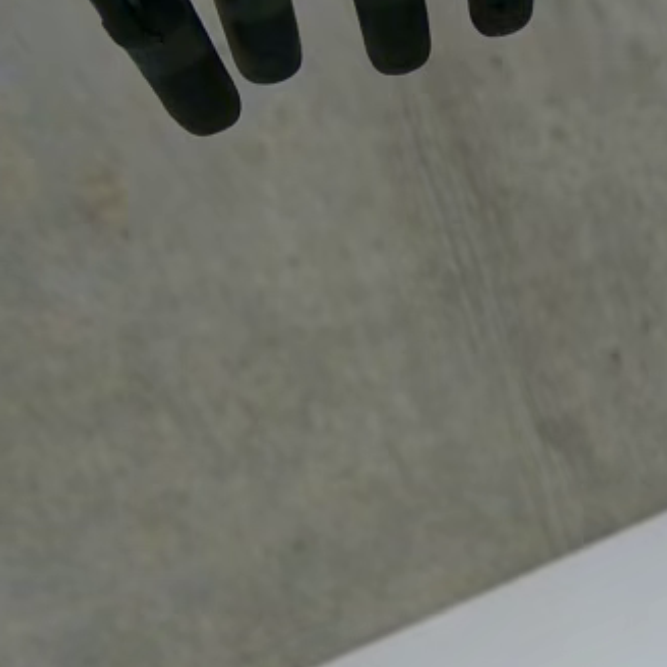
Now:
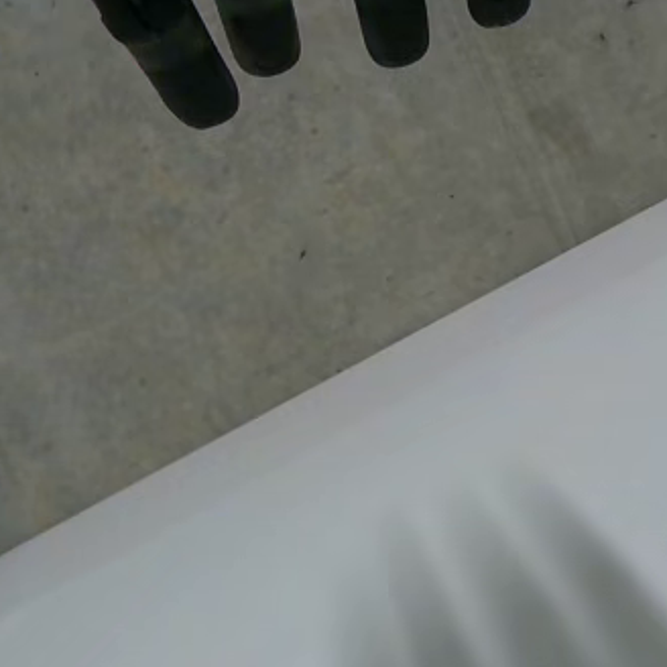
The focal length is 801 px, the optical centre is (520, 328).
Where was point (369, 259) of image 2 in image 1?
[362, 555]
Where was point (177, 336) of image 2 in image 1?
[160, 621]
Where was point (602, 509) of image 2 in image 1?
out of view
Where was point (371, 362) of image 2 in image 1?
out of view
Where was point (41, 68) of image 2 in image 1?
[75, 357]
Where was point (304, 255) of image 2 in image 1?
[298, 548]
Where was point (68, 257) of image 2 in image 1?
[65, 536]
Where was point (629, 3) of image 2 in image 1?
[644, 326]
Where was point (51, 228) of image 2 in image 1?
[55, 507]
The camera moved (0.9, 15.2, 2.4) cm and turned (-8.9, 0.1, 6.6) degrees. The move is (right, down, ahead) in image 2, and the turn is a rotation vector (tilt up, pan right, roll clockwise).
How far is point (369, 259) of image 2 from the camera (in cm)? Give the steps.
Match in image 1: (362, 555)
Lens distortion: small
Corrected for the turn = (362, 555) rotated by (8.9, -0.1, -6.6) degrees = (385, 442)
Disparity in y = 442 - 259 = 183 px
Pixels from centre = 442 - 328 = 114 px
Depth = (focal length * move down - pixels from centre * move ahead) / disparity = (801 * 15.2 - 114 * 2.4) / 183 = (12175.2 - 273.6) / 183 = 11901.6 / 183 = 65.0 cm
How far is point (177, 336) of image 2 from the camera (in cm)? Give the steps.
Match in image 1: (160, 621)
Lens distortion: small
Corrected for the turn = (160, 621) rotated by (8.9, -0.1, -6.6) degrees = (202, 524)
Disparity in y = 524 - 336 = 188 px
Pixels from centre = 524 - 328 = 196 px
Depth = (focal length * move down - pixels from centre * move ahead) / disparity = (801 * 15.2 - 196 * 2.4) / 188 = (12175.2 - 470.4) / 188 = 11704.8 / 188 = 62.3 cm
